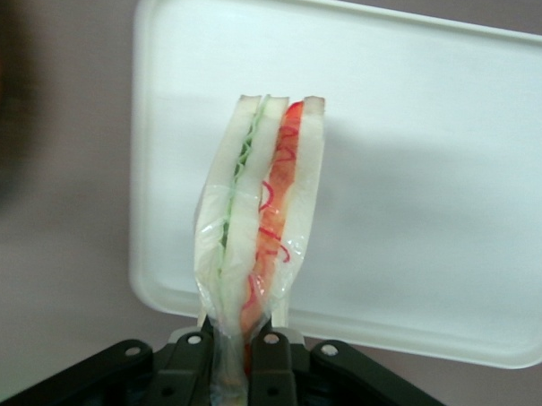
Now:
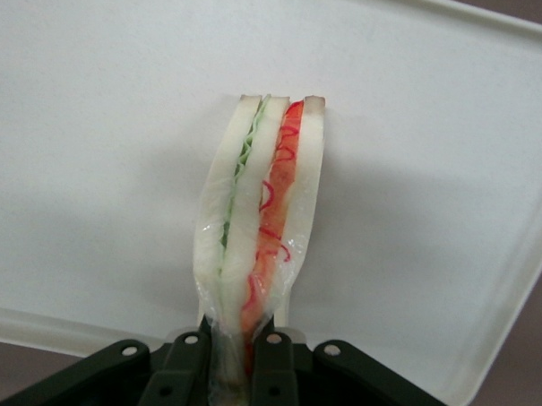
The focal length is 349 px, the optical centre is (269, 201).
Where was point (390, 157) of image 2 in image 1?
[487, 161]
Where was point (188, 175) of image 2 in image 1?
[323, 183]
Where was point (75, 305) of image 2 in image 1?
hidden
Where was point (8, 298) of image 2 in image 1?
[177, 282]
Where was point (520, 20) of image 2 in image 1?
out of view
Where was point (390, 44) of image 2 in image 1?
[491, 73]
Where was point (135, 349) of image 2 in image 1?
on the gripper
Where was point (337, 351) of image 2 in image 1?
on the gripper
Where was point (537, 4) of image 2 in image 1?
out of view
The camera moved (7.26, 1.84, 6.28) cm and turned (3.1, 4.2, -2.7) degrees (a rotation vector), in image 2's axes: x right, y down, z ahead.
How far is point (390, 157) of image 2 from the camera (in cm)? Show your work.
In image 1: (487, 161)
Lens distortion: small
Without the rotation = (487, 161) rotated by (-3.1, -4.2, 2.7) degrees = (453, 191)
Parallax in x = 453 - 390 = 63 px
Pixels from centre = 453 - 269 = 184 px
Depth = (focal length * move right - pixels from centre * move ahead) / parallax = (349 * 7.26 - 184 * 6.28) / 63 = (2533.74 - 1155.52) / 63 = 1378.22 / 63 = 21.9 cm
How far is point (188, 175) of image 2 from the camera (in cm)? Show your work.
In image 1: (323, 183)
Lens distortion: small
Without the rotation = (323, 183) rotated by (-3.1, -4.2, 2.7) degrees = (297, 204)
Parallax in x = 297 - 188 = 109 px
Pixels from centre = 297 - 269 = 28 px
Depth = (focal length * move right - pixels from centre * move ahead) / parallax = (349 * 7.26 - 28 * 6.28) / 109 = (2533.74 - 175.84) / 109 = 2357.9 / 109 = 21.6 cm
